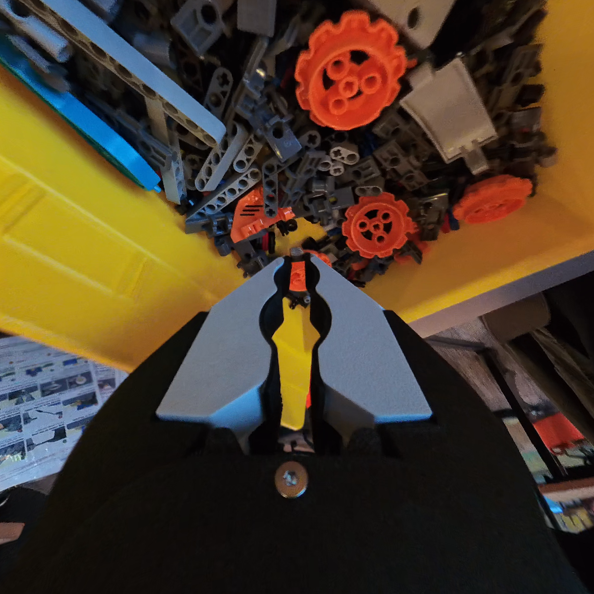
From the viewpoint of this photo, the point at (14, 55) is 9 cm away.
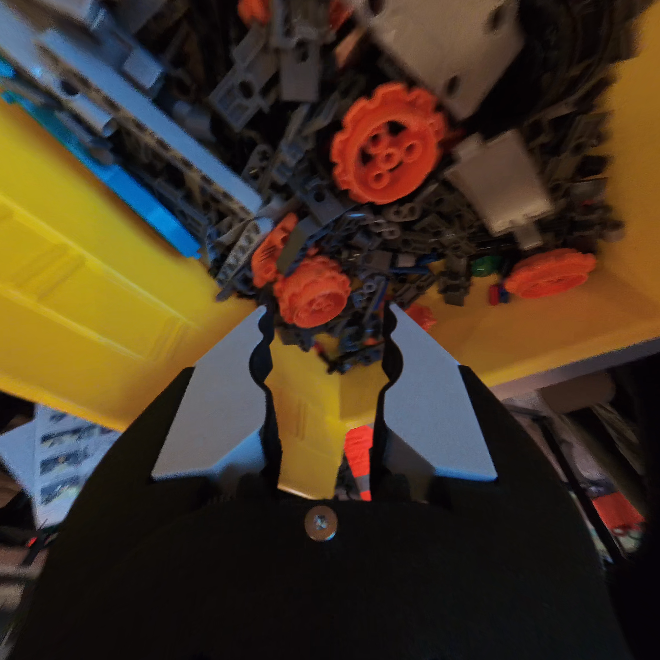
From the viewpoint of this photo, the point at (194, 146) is 10 cm away.
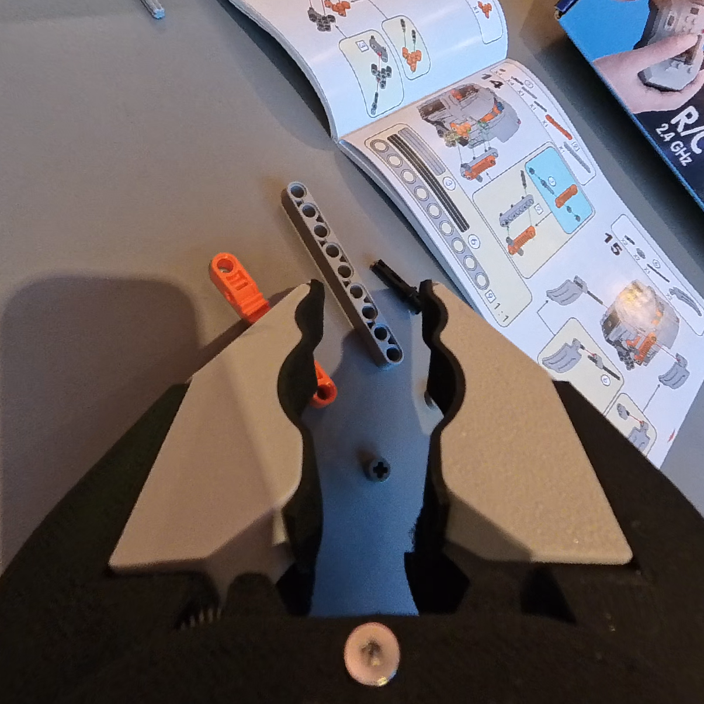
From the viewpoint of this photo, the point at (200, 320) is 14 cm away.
